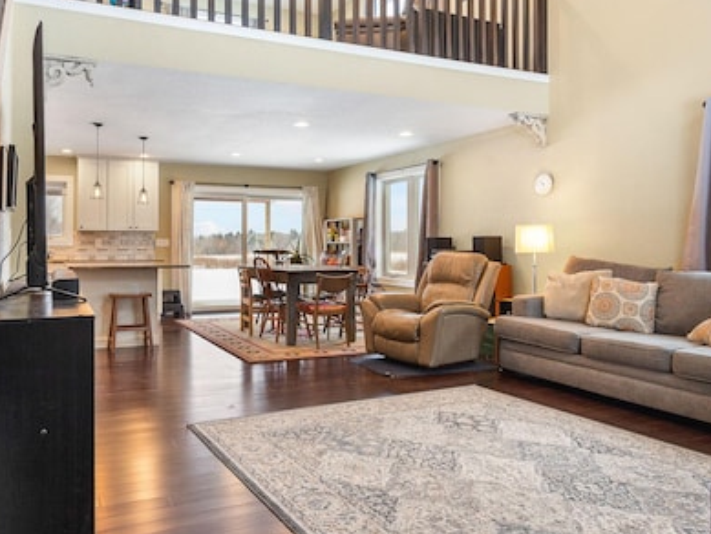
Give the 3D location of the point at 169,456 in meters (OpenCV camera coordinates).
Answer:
(-1.01, 1.02, 2.85)

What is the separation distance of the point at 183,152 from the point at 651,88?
560 centimetres

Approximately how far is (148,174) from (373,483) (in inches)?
264

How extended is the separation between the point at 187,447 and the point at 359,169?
680 cm

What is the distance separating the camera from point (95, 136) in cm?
621

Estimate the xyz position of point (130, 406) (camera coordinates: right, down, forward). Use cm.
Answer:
(-158, 98, 364)

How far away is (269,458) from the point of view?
289cm

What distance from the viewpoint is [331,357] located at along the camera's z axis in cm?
562

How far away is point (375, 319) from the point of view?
5551 millimetres

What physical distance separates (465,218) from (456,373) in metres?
2.54

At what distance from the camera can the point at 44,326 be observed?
4.24ft

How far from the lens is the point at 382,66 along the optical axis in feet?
15.9

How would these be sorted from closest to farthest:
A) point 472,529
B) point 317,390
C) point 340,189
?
point 472,529 < point 317,390 < point 340,189

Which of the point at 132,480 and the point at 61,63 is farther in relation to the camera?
the point at 61,63

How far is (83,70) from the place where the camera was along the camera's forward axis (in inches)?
146

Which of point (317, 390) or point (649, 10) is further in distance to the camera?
point (649, 10)

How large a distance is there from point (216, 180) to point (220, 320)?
8.29ft

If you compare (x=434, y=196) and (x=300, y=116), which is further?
(x=434, y=196)

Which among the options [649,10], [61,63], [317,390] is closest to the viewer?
[61,63]

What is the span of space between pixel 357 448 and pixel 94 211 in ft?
20.0

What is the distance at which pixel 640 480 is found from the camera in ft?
9.55

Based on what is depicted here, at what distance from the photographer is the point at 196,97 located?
4.62 m

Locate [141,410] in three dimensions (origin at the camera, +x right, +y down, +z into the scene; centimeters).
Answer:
(-147, 98, 358)
